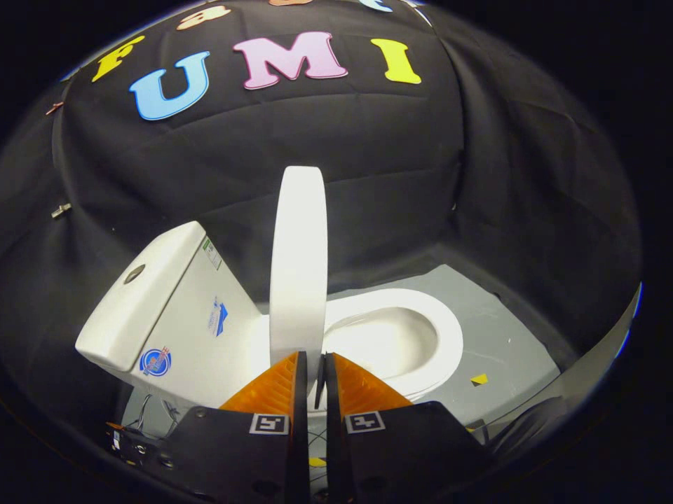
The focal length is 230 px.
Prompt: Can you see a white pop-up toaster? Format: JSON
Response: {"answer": false}

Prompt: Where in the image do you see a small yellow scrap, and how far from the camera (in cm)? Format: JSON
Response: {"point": [478, 378], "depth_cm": 62.7}

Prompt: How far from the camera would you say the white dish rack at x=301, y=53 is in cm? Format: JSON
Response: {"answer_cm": null}

